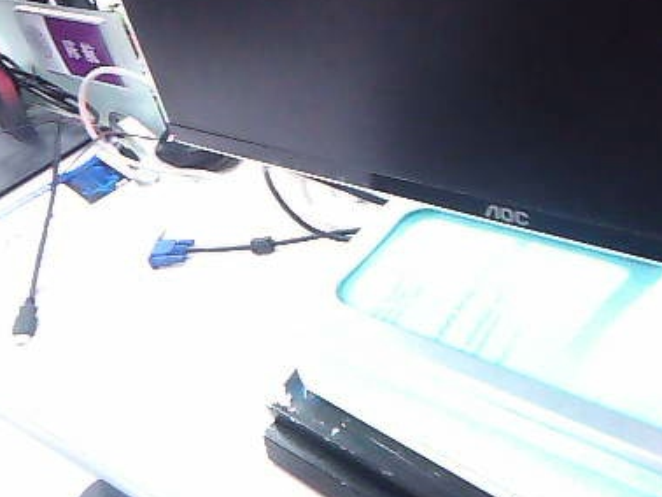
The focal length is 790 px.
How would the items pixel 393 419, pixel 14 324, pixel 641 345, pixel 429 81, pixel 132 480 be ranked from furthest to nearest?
pixel 14 324
pixel 132 480
pixel 393 419
pixel 641 345
pixel 429 81

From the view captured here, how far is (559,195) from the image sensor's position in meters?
0.371

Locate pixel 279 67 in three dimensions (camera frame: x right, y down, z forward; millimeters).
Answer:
(-29, -101, 440)

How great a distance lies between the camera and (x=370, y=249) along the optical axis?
537mm

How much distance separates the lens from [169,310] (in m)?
0.695

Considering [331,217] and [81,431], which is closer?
[81,431]

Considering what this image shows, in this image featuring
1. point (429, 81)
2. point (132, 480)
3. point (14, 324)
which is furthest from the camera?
point (14, 324)

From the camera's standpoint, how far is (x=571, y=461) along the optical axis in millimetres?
395

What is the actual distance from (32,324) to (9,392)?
74mm

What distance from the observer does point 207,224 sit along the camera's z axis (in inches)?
30.93

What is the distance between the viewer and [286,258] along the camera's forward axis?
0.715 meters

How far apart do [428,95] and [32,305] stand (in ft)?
1.602

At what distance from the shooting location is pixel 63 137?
0.989 metres

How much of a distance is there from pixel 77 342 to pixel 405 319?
1.111 ft

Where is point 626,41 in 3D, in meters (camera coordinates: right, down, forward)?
(0.111, -0.079, 0.304)

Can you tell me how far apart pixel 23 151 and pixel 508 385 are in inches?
30.06

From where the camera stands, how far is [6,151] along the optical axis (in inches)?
39.25

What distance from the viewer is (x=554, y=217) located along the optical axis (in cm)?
38.2

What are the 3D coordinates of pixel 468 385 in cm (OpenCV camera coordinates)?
(7.4, 7.4, 43.5)

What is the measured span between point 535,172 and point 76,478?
0.397 meters

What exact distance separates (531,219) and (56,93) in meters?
0.804

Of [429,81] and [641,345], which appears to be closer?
[429,81]
